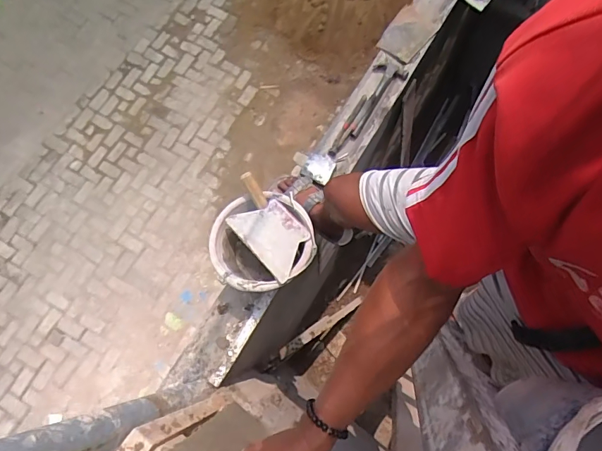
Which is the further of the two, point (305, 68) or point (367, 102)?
point (305, 68)

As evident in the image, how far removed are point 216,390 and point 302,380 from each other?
145.0 centimetres

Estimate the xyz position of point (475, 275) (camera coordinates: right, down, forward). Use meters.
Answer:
(0.153, 0.044, 0.372)

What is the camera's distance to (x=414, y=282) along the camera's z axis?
1.397 ft

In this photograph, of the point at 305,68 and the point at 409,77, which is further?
the point at 305,68

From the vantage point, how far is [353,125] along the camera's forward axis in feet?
3.846

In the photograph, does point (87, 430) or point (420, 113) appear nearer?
point (87, 430)

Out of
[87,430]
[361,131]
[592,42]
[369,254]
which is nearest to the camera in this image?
[592,42]

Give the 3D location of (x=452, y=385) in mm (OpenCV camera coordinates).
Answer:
(159, 167, 442)

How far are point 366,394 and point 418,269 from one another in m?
0.149

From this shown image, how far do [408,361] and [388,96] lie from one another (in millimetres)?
905

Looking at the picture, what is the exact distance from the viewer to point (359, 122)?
1.176 meters

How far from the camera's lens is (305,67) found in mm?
2787

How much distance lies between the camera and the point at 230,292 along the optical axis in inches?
43.14

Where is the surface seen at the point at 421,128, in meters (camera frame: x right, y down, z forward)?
(0.640, -0.516, 2.274)

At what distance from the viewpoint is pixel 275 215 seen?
991 millimetres

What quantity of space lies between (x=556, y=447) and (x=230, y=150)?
8.750 feet

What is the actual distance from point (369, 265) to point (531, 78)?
2.282 meters

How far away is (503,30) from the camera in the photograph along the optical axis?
7.263ft

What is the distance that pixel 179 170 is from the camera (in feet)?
9.372

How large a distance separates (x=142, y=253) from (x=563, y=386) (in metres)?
2.700

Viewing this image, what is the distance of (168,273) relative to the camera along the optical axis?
281.4cm

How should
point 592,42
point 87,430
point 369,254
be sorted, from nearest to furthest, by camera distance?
point 592,42 → point 87,430 → point 369,254
